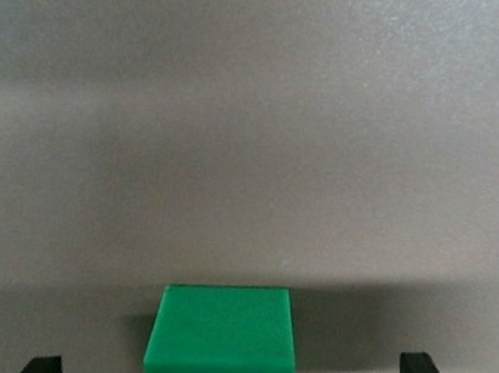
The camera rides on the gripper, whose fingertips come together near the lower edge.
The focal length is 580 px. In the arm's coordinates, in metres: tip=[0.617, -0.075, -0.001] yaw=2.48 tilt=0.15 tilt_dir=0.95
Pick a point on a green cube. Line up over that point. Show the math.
Green cube: at (218, 357)
Where the gripper would land: (232, 364)
Offset right in the image ≈ -0.001 m
Offset up in the image ≈ 0.022 m
Image right, in the arm's axes = (cos(yaw), sin(yaw)) = (cos(2.48), sin(2.48)) = (-0.789, 0.614)
Image up, in the arm's axes = (-sin(yaw), cos(yaw)) = (-0.614, -0.789)
Move = offset right × image right + offset up × image up = -0.001 × (-0.789, 0.614) + 0.022 × (-0.614, -0.789) = (-0.013, -0.018) m
Goal = tip + move = (0.617, -0.075) + (-0.013, -0.018) = (0.604, -0.093) m
Distance to move = √((-0.013)² + (-0.018)²) = 0.022 m
Lined up already (within 0.02 m)? 0.022 ≥ 0.02, so no
